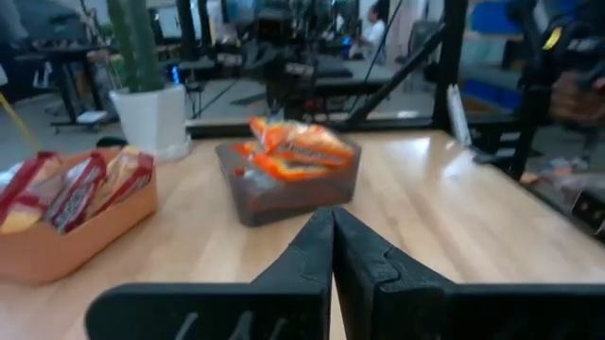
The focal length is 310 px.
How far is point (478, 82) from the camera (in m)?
2.731
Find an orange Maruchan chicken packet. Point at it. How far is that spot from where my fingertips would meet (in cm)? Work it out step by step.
Where the fingertips would meet: pixel (333, 226), depth ≈ 11.0 cm
Orange Maruchan chicken packet: pixel (299, 143), depth ≈ 40.4 cm
Ahead = object depth - fingertip depth = 40.4 - 11.0 = 29.4 cm
Right of the fingertips ≈ -1.8 cm
Down from the fingertips ≈ -5.8 cm
Distance = sqrt(ahead^2 + right^2 + down^2) = sqrt(29.4^2 + (-1.8)^2 + (-5.8)^2) = 30.0 cm
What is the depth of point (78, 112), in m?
3.711
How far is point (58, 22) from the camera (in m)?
3.415
